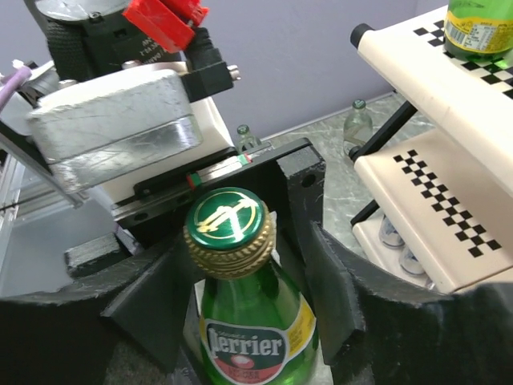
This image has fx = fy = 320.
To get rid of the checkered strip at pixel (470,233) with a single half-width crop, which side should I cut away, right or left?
right
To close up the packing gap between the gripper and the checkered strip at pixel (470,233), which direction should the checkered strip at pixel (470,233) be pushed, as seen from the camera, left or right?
left
